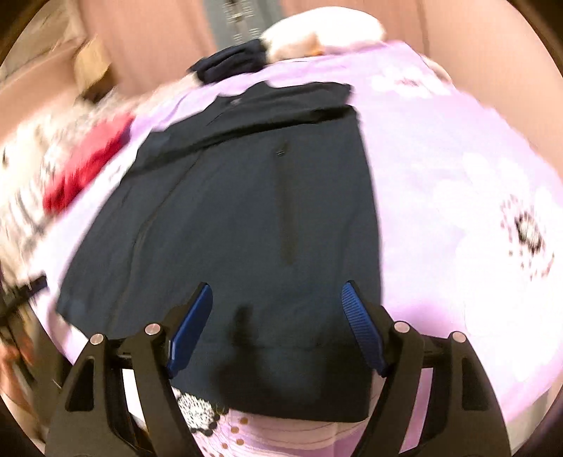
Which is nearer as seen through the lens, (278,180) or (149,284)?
(149,284)

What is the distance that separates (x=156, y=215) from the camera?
0.26 m

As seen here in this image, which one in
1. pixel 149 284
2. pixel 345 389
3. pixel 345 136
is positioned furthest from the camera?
pixel 345 136

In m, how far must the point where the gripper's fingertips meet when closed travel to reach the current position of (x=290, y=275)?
0.03

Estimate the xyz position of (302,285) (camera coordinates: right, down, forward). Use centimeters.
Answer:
(1.6, 3.9, 14.7)

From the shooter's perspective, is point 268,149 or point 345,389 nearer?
point 345,389

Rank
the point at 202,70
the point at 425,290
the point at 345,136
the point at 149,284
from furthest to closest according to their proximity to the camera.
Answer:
the point at 202,70, the point at 345,136, the point at 149,284, the point at 425,290

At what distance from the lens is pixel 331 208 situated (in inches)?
7.29

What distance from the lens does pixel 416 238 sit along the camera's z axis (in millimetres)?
155

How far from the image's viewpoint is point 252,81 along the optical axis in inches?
24.35

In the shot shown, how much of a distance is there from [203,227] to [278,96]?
13.94 inches

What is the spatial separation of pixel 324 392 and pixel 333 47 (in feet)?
2.78

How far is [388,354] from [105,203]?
554 millimetres

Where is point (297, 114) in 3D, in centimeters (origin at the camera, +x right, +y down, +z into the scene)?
(2.9, -18.2, 31.3)

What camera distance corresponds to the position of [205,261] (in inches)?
7.32

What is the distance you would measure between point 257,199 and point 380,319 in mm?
170

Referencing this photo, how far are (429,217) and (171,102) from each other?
36.85 inches

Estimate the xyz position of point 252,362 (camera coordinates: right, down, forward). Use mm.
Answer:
(-17, 87, 121)

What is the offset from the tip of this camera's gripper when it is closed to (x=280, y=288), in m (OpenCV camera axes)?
(0.000, 0.006, 0.021)

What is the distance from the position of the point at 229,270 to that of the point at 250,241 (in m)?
0.03

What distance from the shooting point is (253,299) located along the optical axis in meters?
0.15

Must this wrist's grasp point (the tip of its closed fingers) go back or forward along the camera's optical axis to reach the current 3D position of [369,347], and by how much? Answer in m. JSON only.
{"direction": "back", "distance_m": 0.058}

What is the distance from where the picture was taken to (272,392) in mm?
105

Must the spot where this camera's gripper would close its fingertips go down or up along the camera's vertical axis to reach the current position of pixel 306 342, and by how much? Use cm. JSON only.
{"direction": "down", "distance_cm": 3.6}

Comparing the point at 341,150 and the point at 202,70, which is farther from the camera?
the point at 202,70

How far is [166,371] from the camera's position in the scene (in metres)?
0.06

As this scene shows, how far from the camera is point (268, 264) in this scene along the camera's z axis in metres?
0.17
